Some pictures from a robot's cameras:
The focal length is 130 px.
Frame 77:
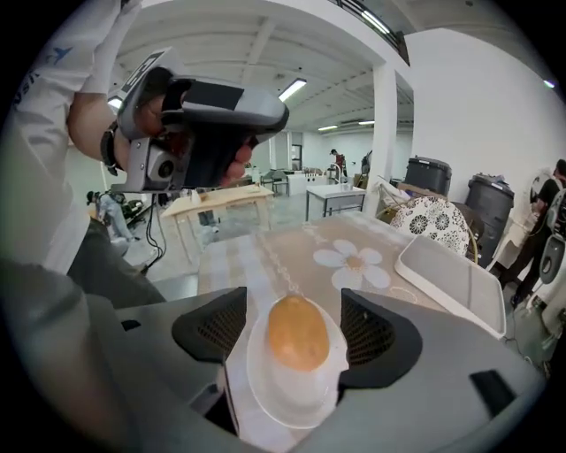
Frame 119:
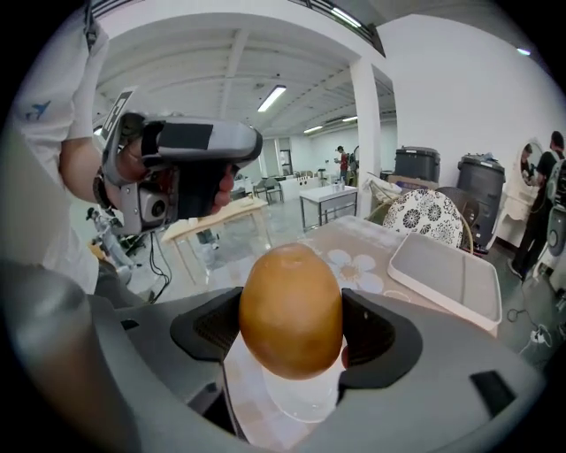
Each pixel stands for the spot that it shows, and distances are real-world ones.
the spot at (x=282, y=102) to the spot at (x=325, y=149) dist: 263.6 cm
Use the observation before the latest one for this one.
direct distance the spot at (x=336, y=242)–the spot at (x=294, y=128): 564.7 cm
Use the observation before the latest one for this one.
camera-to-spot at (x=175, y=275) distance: 132.7 cm
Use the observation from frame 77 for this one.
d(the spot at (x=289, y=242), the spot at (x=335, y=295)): 18.5 cm
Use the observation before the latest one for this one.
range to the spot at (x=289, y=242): 36.3 cm
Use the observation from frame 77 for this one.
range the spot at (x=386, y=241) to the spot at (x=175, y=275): 204.4 cm
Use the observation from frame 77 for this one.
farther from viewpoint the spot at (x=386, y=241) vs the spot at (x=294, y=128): the spot at (x=294, y=128)
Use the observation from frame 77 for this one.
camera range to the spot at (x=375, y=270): 26.0 cm
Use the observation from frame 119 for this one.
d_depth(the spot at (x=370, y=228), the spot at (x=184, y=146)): 39.3 cm
